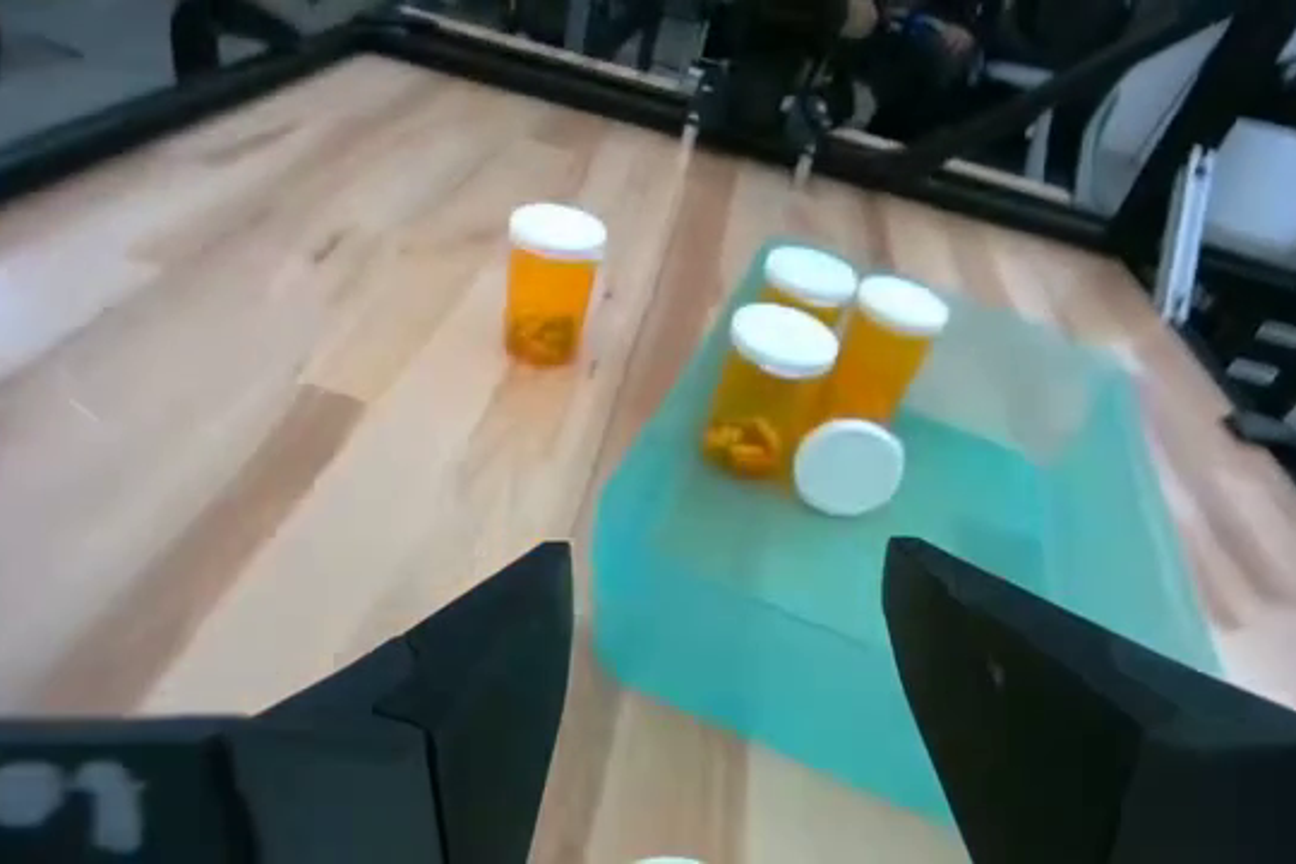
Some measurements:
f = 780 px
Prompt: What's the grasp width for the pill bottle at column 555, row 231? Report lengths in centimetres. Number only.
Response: 4.2

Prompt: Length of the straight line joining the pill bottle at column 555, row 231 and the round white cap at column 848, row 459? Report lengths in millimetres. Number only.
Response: 167

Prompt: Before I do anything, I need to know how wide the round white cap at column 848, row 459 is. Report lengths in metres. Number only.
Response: 0.046

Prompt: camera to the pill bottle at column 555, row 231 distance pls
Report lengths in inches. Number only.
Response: 14.0

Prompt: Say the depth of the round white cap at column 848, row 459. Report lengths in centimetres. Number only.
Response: 32.8

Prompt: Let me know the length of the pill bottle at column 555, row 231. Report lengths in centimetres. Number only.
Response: 7.6

